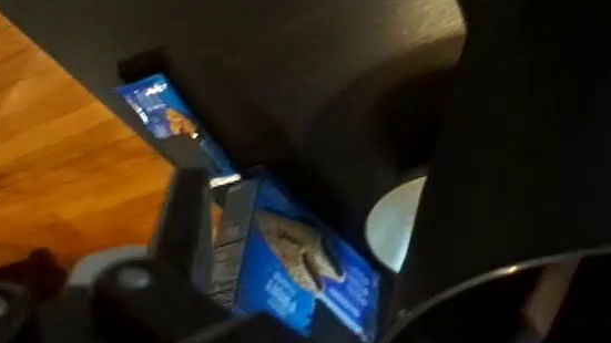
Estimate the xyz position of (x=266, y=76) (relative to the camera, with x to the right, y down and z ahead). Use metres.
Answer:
(-0.032, -0.077, 0.652)

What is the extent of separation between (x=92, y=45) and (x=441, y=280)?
1.338 ft

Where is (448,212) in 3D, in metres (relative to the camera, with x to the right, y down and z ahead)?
(0.065, 0.018, 0.375)

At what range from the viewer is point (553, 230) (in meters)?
0.315

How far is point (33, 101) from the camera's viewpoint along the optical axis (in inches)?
72.57

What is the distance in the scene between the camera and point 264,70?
64.5 centimetres

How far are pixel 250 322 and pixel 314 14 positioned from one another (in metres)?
0.509

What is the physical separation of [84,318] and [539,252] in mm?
229

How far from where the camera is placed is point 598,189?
1.057ft

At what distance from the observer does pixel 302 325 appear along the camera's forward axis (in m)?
0.704

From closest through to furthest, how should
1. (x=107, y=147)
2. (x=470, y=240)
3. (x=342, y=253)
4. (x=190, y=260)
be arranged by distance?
1. (x=190, y=260)
2. (x=470, y=240)
3. (x=342, y=253)
4. (x=107, y=147)

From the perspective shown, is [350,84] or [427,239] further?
[350,84]

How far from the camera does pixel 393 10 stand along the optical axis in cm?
58.0

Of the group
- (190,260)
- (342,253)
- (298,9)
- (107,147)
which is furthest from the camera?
(107,147)

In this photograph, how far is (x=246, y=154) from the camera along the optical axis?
73.4cm

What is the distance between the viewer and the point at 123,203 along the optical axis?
6.997 ft

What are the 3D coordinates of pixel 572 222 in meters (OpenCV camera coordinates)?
(0.100, 0.019, 0.313)

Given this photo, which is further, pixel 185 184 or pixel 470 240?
pixel 470 240

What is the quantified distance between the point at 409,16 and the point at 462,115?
169mm

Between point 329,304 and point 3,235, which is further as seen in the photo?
point 3,235

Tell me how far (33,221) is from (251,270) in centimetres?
175.1

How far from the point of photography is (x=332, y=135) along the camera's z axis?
70.0cm

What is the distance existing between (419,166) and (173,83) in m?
0.226
